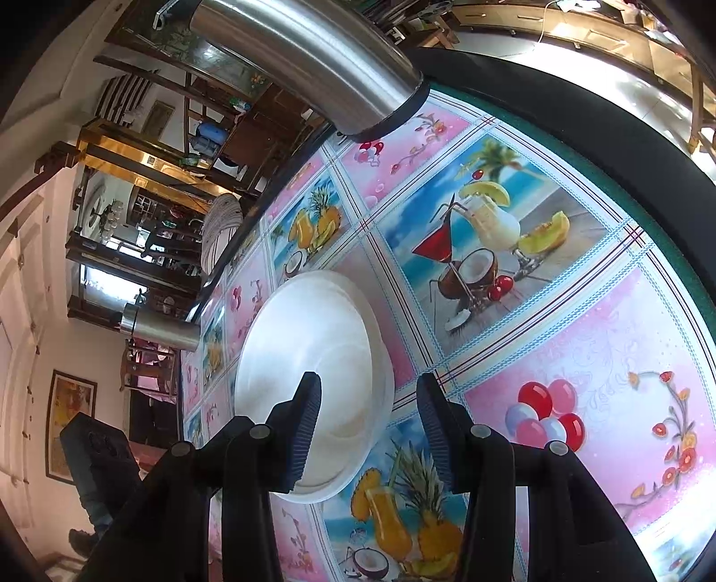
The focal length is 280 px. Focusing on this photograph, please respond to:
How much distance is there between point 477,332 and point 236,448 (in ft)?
0.421

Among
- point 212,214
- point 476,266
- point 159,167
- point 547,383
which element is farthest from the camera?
point 159,167

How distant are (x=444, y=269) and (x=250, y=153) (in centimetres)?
286.7

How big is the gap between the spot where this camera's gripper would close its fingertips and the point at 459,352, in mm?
56

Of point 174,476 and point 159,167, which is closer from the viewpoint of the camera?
point 174,476

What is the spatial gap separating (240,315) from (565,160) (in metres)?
0.398

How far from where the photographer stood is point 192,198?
2543 millimetres

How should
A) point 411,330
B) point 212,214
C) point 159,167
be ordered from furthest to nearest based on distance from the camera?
point 159,167 > point 212,214 > point 411,330

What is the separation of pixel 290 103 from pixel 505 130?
2.861m

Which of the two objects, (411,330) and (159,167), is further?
(159,167)

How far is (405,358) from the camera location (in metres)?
0.171

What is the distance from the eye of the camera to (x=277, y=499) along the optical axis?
211 millimetres

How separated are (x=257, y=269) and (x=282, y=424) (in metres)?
0.316

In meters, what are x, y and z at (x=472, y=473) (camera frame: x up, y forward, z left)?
(-0.047, 0.064, -0.031)

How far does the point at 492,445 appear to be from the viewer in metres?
0.067

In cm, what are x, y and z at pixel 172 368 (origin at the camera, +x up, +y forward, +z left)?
(-56.2, 204.0, 177.6)

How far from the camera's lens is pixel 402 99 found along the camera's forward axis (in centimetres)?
21.6

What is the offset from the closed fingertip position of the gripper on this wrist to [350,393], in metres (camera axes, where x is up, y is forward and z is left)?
(-0.025, 0.063, 0.011)

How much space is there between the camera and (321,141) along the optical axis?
349 mm

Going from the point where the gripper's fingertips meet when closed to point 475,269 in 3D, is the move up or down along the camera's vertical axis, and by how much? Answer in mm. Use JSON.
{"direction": "up", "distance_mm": 59}

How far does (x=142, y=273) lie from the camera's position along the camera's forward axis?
3048mm

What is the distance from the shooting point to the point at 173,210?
4.406m

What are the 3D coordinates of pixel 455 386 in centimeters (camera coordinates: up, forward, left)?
(-4.3, 14.3, -5.0)

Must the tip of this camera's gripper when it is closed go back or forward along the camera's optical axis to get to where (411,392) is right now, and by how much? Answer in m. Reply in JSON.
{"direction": "forward", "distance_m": 0.032}

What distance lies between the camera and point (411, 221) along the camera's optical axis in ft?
0.646

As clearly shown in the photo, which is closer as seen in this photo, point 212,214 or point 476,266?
point 476,266

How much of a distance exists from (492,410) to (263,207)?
1.381ft
